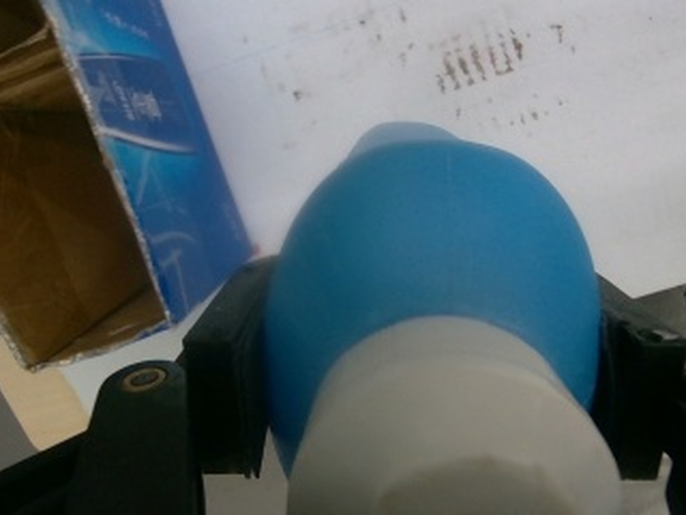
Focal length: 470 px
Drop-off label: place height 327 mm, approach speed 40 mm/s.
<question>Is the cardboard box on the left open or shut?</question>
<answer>The cardboard box is open.</answer>
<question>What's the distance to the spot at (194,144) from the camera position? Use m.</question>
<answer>0.350</answer>
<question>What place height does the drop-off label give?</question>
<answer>327 mm</answer>
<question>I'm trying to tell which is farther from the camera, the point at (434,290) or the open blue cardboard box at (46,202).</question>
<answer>open blue cardboard box</answer>
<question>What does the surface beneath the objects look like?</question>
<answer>It is a white surface with some dark smudges and marks on it.</answer>
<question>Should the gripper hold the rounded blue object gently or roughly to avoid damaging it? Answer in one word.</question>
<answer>Gently</answer>
